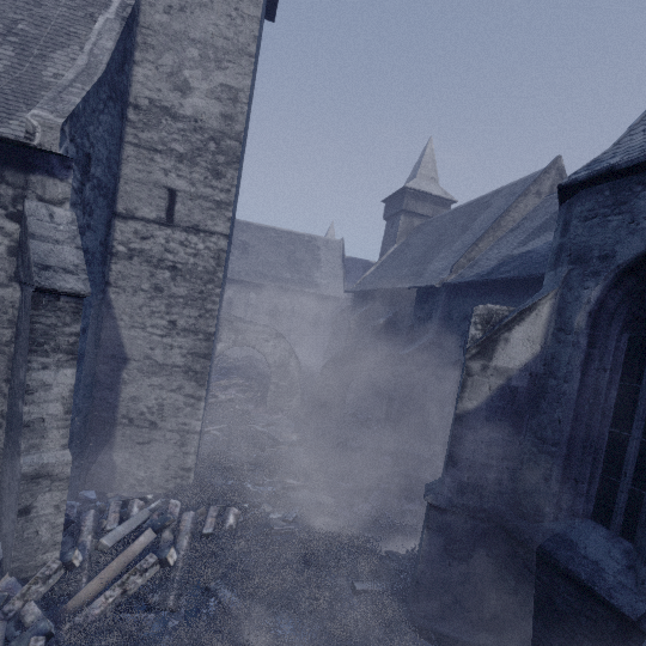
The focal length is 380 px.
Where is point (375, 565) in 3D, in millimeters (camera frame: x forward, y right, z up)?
(7339, 1022, -4812)

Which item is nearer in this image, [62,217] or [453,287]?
[62,217]

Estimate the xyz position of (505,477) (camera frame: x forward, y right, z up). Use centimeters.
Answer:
(601, 287, -246)

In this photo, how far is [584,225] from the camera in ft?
18.6

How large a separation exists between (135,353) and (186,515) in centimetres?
386

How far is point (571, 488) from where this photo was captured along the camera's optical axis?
5396mm

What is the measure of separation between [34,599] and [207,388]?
554 centimetres

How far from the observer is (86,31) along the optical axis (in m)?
7.68

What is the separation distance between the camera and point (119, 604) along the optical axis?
211 inches

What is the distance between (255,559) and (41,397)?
14.9ft

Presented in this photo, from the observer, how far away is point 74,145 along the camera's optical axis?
628cm

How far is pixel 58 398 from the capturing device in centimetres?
548

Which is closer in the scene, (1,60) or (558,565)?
(558,565)

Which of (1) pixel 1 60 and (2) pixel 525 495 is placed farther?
(1) pixel 1 60

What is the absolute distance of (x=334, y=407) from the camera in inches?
693

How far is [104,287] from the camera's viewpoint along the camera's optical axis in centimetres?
852

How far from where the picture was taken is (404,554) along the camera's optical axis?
822 centimetres

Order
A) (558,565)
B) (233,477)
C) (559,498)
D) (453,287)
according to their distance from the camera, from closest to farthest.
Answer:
1. (558,565)
2. (559,498)
3. (233,477)
4. (453,287)

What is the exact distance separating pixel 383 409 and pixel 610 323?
16.0 meters

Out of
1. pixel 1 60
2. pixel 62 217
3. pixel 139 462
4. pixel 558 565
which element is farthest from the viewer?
pixel 139 462

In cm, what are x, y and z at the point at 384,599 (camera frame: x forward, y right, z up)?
(656, 109, -494)

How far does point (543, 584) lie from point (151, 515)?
708 centimetres

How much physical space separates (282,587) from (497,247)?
591 inches
